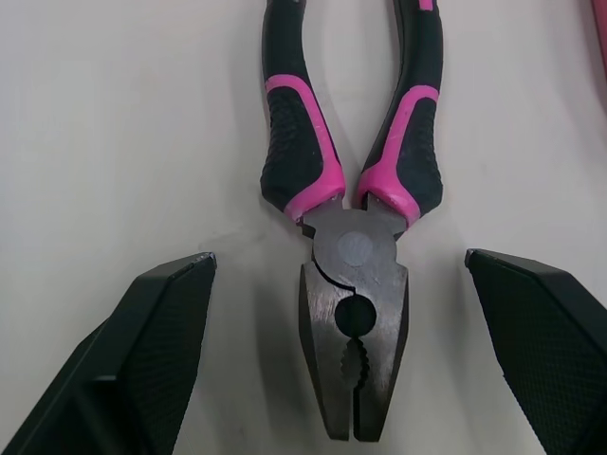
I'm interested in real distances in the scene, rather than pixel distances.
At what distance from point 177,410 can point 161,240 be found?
0.162 feet

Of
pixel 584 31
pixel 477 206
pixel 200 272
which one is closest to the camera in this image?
pixel 200 272

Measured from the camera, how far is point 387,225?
9.5 cm

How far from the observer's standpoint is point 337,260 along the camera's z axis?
0.295ft

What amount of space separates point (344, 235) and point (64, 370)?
0.063 m

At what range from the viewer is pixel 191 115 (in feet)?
0.392

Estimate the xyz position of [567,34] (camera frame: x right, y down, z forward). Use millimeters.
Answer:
(100, -76, 142)

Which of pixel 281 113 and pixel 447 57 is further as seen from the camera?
pixel 447 57

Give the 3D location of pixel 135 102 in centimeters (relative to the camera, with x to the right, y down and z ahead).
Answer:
(-5.7, -4.2, 12.0)

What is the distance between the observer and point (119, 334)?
6.0 centimetres

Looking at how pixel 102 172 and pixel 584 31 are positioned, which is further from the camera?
pixel 584 31

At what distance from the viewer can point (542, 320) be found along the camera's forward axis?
69 mm

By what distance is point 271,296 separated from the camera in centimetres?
10.2

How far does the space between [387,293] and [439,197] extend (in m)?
0.033

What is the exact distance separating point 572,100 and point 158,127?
0.472 feet

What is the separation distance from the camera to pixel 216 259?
0.105 meters

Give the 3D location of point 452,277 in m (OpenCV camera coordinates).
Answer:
(0.040, 0.013, 0.103)

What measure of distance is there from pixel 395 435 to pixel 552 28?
6.20 inches

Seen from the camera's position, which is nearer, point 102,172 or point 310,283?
point 310,283

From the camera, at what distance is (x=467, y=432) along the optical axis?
92 millimetres

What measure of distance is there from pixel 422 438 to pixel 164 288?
2.80 inches

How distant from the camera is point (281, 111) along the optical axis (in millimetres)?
107

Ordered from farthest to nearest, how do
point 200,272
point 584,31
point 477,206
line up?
point 584,31 > point 477,206 > point 200,272
